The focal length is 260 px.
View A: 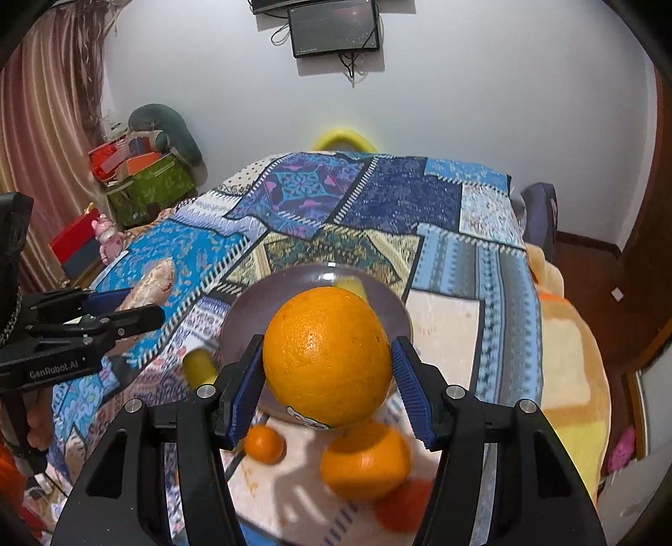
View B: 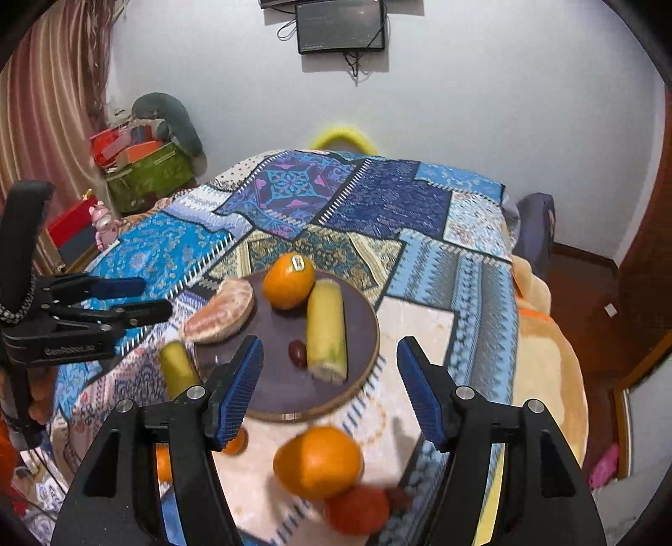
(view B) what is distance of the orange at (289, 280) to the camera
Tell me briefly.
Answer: Depth: 26 centimetres.
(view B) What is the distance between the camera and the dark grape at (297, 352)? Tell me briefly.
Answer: 24 centimetres.
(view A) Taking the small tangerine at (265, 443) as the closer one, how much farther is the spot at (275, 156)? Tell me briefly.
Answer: Around 41 centimetres deeper.
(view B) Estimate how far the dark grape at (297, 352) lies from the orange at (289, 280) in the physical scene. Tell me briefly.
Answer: approx 7 centimetres
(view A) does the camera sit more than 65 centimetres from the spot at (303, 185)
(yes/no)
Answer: No.
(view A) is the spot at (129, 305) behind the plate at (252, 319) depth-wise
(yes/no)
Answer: No.
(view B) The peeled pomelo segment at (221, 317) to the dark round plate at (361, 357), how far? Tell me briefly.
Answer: roughly 15 centimetres
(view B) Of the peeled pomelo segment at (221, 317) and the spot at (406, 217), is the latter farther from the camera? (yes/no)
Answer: Yes.
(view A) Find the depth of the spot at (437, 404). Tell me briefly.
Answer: Approximately 7 centimetres.
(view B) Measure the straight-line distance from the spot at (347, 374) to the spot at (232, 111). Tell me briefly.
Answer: Around 149 centimetres.
